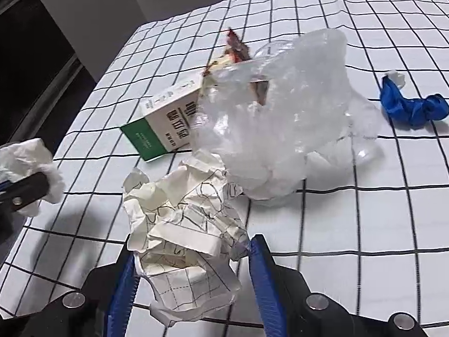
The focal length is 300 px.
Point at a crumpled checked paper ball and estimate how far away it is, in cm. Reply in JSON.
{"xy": [188, 233], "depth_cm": 10.3}
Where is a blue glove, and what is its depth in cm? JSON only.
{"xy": [411, 106], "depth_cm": 18.6}
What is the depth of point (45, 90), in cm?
70.5
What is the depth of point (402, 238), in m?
0.152
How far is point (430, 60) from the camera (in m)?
0.228
